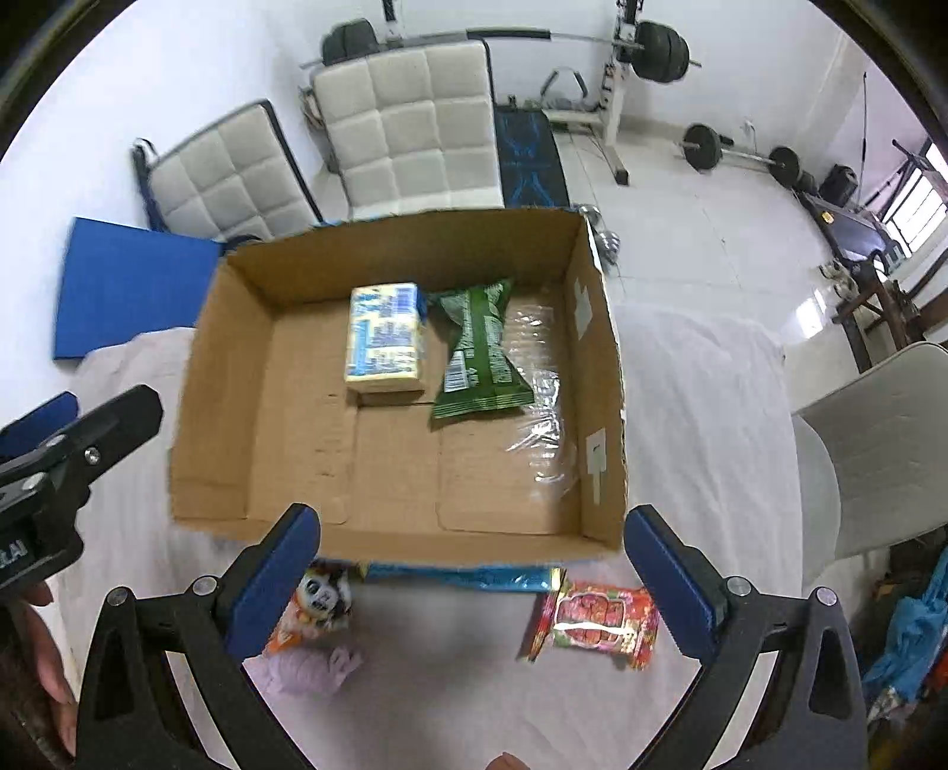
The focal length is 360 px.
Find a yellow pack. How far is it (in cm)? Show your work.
Pixel: (386, 338)
Endpoints: (347, 340), (423, 340)
Size in pixels = 423 - 347 = 76 px
True size: about 6.7 cm
Depth = focal length * true size / size in pixels = 360 * 6.7 / 76 = 31.7 cm
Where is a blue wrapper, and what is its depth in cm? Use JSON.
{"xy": [463, 575], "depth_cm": 26.6}
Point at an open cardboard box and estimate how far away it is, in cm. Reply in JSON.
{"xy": [308, 415], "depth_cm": 31.3}
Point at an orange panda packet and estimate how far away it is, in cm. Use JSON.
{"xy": [314, 605], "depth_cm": 24.9}
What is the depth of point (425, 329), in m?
0.334
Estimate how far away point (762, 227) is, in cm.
126.1
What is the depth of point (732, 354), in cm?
31.1
